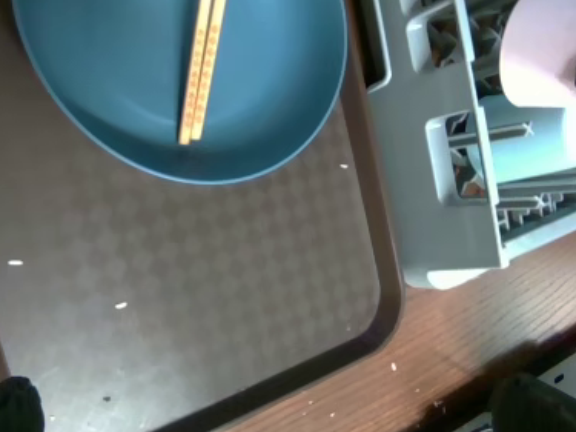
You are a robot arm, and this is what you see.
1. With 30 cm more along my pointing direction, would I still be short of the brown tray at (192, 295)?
No
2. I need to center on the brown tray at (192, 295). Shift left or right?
Left
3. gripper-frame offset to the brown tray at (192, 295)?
4.7 cm to the left / 11.8 cm down / 21.0 cm forward
